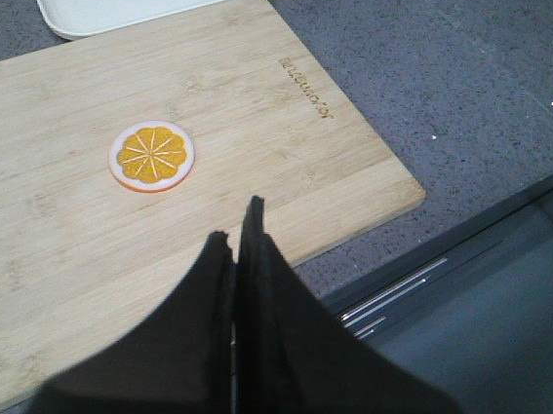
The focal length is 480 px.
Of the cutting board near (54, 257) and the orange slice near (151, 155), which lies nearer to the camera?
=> cutting board
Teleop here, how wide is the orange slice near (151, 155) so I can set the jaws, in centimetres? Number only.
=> 5.6
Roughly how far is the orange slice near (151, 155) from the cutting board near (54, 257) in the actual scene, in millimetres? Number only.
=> 88
